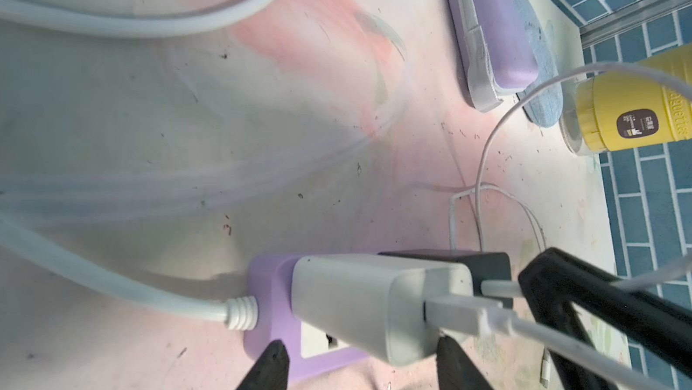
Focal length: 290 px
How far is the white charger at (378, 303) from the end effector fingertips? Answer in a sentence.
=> The distance separating the white charger at (378, 303) from the fingertips is 15 millimeters.
